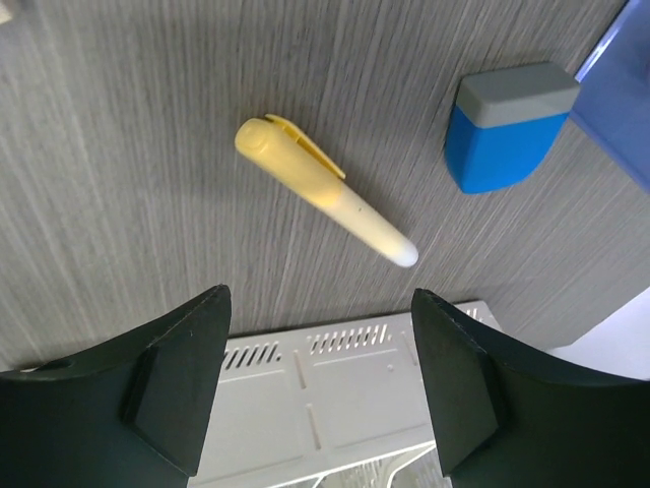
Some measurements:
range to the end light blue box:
15.0 cm
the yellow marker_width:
1.8 cm
